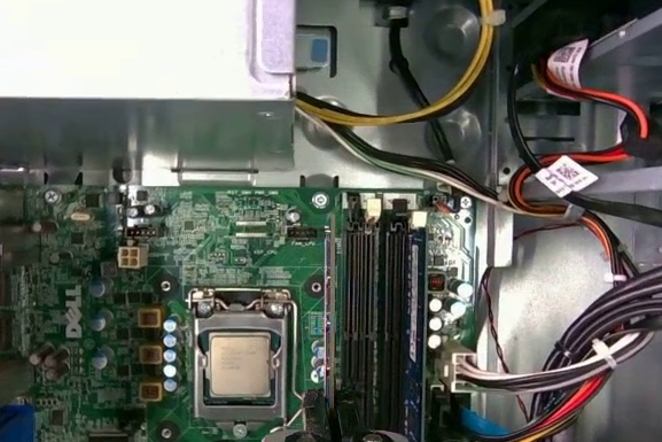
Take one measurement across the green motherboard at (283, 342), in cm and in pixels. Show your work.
Real size ≈ 21.4 cm
Opposite edges: (10, 342), (439, 342)
Size in pixels = 439 - 10 = 429 px
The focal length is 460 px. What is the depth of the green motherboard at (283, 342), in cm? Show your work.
Distance = focal length * real size / size in pixels = 460 * 21.4 / 429 = 22.9 cm
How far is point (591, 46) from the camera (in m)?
0.167
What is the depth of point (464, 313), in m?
0.229
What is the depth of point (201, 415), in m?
0.225
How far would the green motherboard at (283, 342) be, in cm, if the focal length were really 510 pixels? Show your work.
Distance = focal length * real size / size in pixels = 510 * 21.4 / 429 = 25.4 cm
